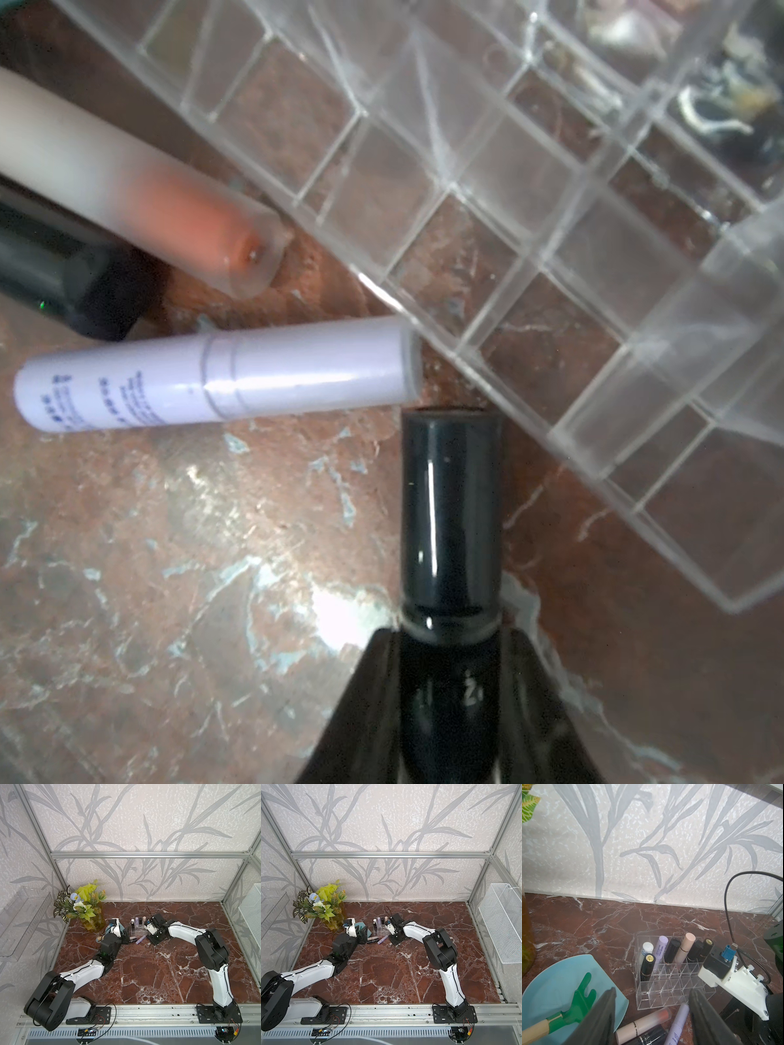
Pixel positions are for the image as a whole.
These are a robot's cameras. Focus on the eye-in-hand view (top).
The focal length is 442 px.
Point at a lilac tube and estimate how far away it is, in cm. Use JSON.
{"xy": [221, 380], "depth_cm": 8.6}
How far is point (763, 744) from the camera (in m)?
0.10
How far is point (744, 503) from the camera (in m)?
0.09
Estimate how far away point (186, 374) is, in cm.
8.6
